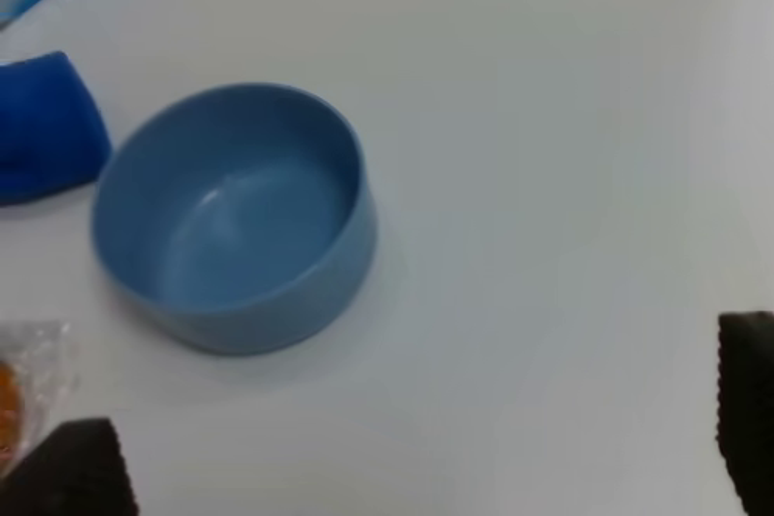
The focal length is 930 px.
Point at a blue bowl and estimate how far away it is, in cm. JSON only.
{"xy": [233, 218], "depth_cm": 40.3}
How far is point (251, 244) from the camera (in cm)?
39.5
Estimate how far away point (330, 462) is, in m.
0.339
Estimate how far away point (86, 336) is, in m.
0.377
